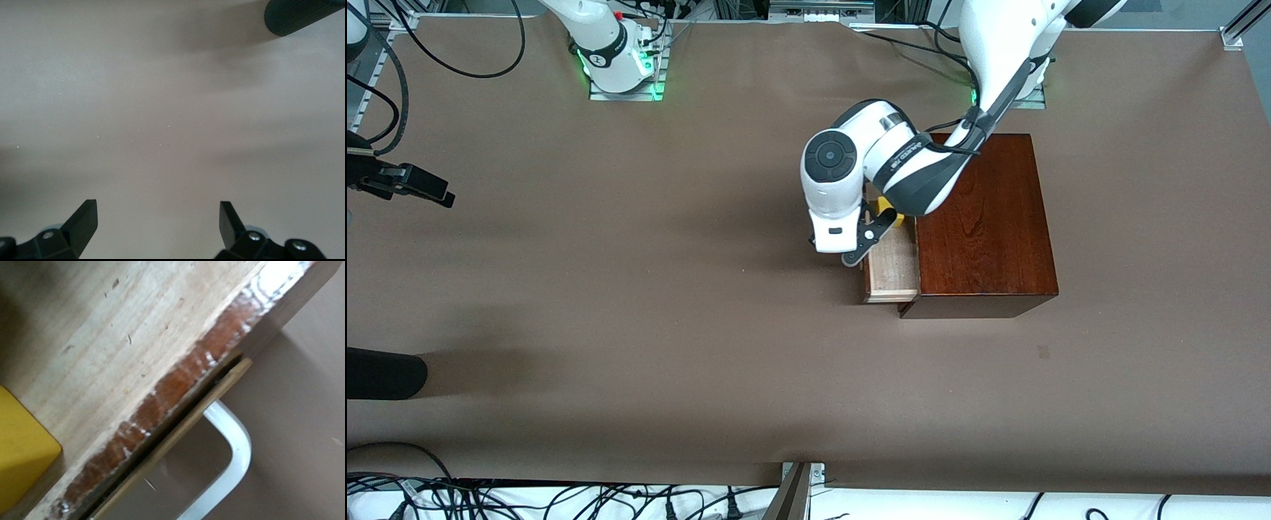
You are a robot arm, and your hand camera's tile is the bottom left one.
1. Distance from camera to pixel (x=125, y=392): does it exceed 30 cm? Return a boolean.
False
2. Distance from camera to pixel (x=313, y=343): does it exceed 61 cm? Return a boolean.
False
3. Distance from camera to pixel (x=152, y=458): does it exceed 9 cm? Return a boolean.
True
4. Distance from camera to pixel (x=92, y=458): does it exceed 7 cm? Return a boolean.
True
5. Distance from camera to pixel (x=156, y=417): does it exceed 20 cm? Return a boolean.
False
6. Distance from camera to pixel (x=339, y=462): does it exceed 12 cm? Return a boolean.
True
